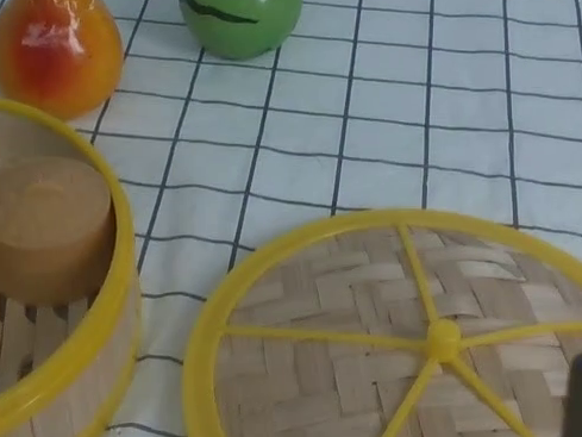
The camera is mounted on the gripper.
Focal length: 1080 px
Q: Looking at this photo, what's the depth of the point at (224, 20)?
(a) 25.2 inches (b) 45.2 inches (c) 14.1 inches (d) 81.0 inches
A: (a)
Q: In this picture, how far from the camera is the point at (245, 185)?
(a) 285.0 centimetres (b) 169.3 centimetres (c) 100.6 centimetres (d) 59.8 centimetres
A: (d)
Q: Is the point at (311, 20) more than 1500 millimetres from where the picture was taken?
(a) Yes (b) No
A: (b)
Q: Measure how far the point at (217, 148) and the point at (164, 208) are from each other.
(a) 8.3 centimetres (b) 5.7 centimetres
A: (b)
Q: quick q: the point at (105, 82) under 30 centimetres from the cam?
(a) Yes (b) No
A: (b)
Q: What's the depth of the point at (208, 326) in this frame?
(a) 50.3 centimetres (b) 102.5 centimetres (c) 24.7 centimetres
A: (a)
